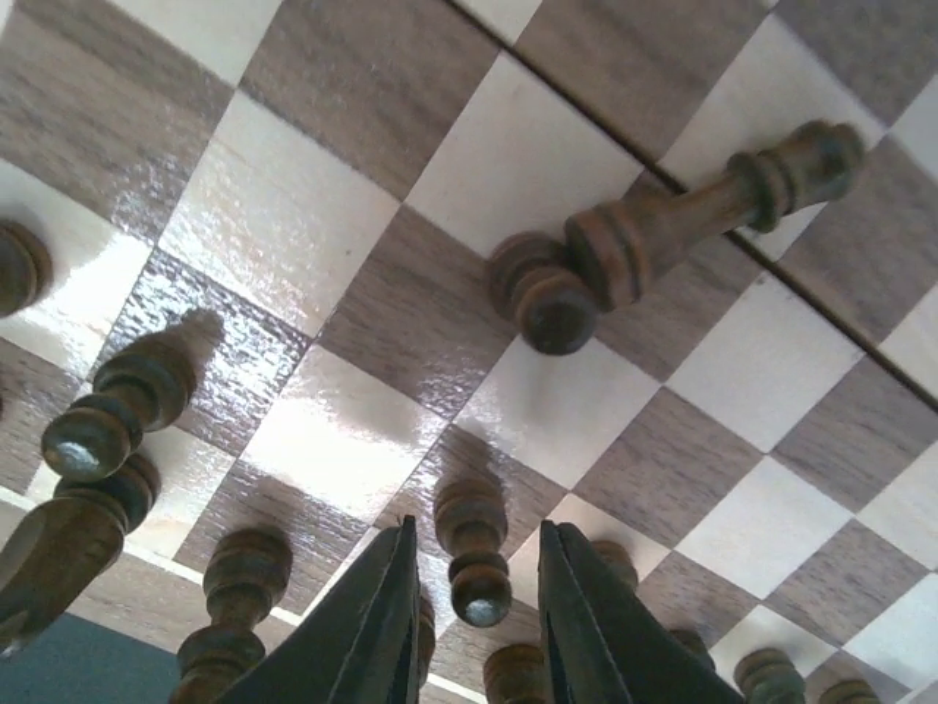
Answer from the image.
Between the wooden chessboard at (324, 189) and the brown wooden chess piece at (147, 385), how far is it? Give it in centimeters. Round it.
4 centimeters or so.
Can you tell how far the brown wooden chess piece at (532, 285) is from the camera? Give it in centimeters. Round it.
The camera is 8 centimeters from the brown wooden chess piece at (532, 285).
